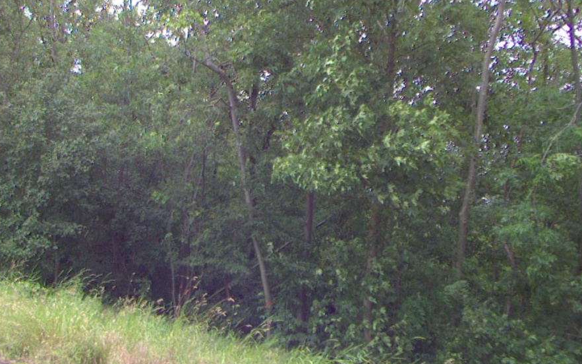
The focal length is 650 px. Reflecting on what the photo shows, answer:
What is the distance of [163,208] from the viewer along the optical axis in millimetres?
17420

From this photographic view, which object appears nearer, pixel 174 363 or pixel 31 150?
pixel 174 363

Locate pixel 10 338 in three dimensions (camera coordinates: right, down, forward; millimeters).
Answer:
(-3040, 1618, 6610)

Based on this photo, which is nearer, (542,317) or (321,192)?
(321,192)

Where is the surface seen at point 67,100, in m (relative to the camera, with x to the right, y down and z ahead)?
(-4.79, -1.69, 13.71)

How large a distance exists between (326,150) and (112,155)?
7059 millimetres

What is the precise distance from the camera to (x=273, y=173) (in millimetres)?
12981

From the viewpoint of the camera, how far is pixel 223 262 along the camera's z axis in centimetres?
1391

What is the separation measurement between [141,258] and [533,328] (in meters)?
9.68

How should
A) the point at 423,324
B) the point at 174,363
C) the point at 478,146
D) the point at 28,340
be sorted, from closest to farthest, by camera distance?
the point at 174,363, the point at 28,340, the point at 423,324, the point at 478,146

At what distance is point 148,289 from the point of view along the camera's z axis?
16112mm

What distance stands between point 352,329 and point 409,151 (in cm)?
359

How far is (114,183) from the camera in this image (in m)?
18.3

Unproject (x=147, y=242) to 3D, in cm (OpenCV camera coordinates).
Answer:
(-387, 154, 1710)

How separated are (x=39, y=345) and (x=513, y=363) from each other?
23.0ft

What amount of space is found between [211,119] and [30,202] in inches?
191

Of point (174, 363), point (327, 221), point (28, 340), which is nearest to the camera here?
point (174, 363)

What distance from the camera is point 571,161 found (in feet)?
28.9

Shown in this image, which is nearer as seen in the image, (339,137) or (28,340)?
(28,340)

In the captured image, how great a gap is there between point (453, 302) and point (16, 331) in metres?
7.30

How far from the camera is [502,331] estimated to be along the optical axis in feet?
34.3

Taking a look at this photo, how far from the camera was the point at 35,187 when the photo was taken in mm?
13661

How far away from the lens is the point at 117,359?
594 cm
